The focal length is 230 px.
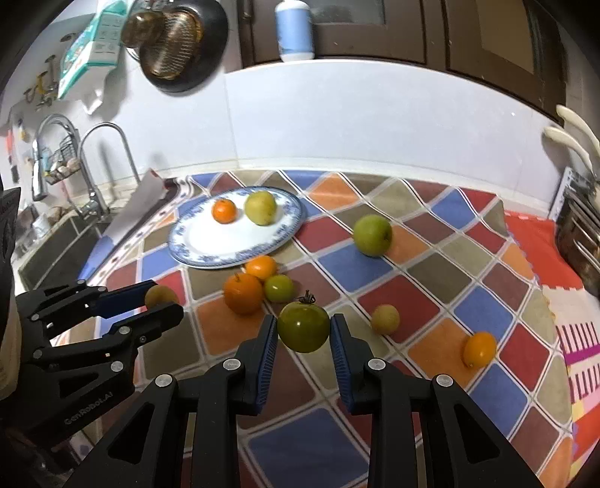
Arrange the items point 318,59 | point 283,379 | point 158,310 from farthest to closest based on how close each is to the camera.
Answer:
1. point 318,59
2. point 283,379
3. point 158,310

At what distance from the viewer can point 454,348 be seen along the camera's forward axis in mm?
175

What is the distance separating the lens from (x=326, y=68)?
0.280m

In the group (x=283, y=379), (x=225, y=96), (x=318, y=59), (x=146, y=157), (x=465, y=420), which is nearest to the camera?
(x=465, y=420)

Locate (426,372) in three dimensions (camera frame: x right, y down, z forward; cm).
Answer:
(10.7, 9.9, 16.3)

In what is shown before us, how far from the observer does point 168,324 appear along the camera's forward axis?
131 mm

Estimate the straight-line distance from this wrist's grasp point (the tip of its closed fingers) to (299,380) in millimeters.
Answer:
77

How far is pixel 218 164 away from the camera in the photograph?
0.446m

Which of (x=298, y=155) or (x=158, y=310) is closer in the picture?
(x=158, y=310)

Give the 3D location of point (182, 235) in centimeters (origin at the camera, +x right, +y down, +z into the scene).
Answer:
(-19.1, -3.7, 33.0)

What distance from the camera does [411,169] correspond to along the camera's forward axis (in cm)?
36.1

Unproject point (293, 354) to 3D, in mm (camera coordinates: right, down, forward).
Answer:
(-9, 84, 191)

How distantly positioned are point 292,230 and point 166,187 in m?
0.385

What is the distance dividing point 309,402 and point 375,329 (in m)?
0.084

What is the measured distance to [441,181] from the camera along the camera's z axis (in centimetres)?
34.9

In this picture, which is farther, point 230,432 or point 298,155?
point 298,155

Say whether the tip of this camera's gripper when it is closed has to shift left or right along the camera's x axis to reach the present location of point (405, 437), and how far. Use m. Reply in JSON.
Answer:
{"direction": "right", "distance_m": 0.025}

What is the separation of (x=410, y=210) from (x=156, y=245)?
0.427 metres

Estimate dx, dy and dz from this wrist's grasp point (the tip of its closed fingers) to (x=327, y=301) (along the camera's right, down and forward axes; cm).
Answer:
(2.3, 0.8, 10.3)

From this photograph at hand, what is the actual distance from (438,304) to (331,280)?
4.82 inches

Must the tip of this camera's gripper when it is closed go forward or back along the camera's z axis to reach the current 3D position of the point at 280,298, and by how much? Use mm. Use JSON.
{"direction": "forward", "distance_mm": 96}

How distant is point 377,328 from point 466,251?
0.202 metres

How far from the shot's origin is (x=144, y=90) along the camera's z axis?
331mm

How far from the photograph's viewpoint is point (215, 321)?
21.9 centimetres

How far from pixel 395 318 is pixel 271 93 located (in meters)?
0.392

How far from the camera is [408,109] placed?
0.295m

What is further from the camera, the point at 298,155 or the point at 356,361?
the point at 298,155
